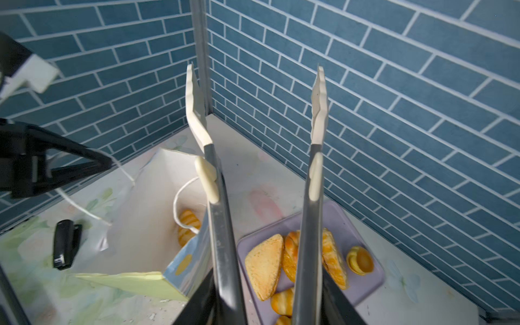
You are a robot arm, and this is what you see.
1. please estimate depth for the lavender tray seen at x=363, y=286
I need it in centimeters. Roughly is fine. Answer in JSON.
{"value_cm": 53}
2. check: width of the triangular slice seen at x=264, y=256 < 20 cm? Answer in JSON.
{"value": true}
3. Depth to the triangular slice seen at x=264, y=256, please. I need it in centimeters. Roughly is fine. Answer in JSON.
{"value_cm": 47}
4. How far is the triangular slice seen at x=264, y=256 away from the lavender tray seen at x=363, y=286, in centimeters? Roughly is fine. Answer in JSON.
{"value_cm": 31}
